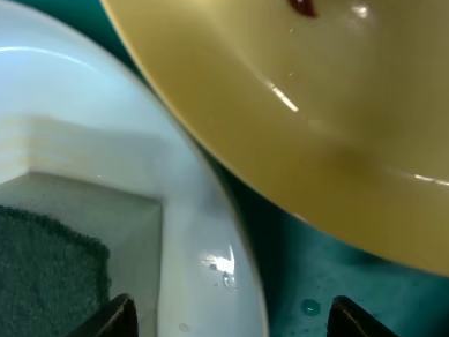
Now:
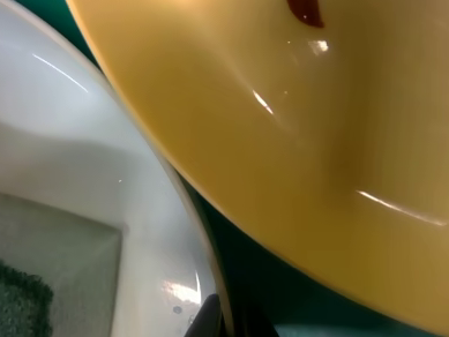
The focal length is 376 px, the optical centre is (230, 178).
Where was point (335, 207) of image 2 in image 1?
[340, 179]
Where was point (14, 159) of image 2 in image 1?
[71, 145]
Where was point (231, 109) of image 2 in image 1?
[251, 99]
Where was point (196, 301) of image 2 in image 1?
[227, 261]
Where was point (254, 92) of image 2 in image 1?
[271, 84]
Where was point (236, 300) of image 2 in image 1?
[259, 259]
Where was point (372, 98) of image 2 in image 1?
[370, 86]
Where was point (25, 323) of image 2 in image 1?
[93, 275]
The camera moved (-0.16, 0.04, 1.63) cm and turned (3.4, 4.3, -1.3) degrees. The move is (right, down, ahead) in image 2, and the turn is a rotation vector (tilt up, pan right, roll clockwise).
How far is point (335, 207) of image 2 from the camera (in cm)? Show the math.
In image 1: (340, 179)
Lens distortion: small
Corrected for the turn = (340, 179) rotated by (-3.4, -4.3, 1.3) degrees = (310, 203)
Disparity in x = 310 − 335 = -25 px
Pixels from centre = 310 − 230 = 80 px
Depth = (focal length × move right − pixels from centre × move ahead) / disparity = (376 × (-0.16) − 80 × 1.63) / (-25) = (-60.16 − 130.4) / (-25) = -190.56 / (-25) = 7.6 cm
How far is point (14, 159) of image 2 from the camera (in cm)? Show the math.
In image 1: (71, 145)
Lens distortion: small
Corrected for the turn = (71, 145) rotated by (-3.4, -4.3, 1.3) degrees = (38, 163)
Disparity in x = 38 − 14 = 24 px
Pixels from centre = 38 − 230 = -192 px
Depth = (focal length × move right − pixels from centre × move ahead) / disparity = (376 × (-0.16) − (-192) × 1.63) / 24 = (-60.16 − (-312.96)) / 24 = 252.8 / 24 = 10.5 cm
